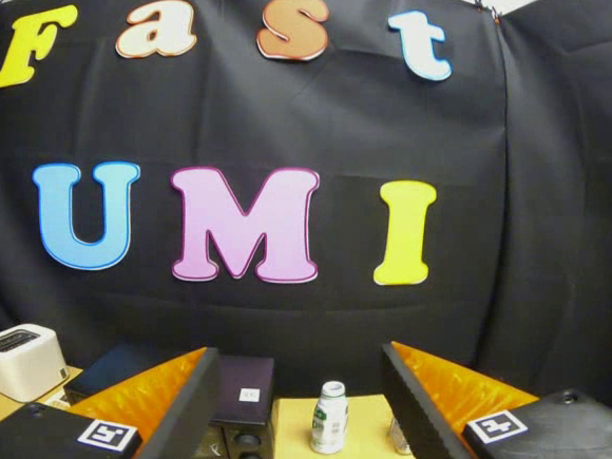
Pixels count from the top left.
0.3m — is the point at (x=22, y=165) closer than that to the camera?
No.
Please estimate how far the point at (x=466, y=132) lies from the point at (x=502, y=214). A rough figure will do.
0.32m.
What is the true 3D distance from the point at (x=250, y=305) to the point at (x=34, y=311)? A rough figure will do.
0.68m.
How much distance separates the camera from the point at (x=282, y=336)? A rough figure will do.
0.88m.
depth of the point at (x=34, y=311)
A rough figure will do.
0.78m.
Tell me the distance from the viewpoint to the point at (x=502, y=214). A rough figure will do.
0.97m.
What's the depth of the point at (x=250, y=305) in this frame? A rough figure will do.
0.87m.
What is the distance between the camera and the point at (x=466, y=132)? A rough figure will do.
0.95m.
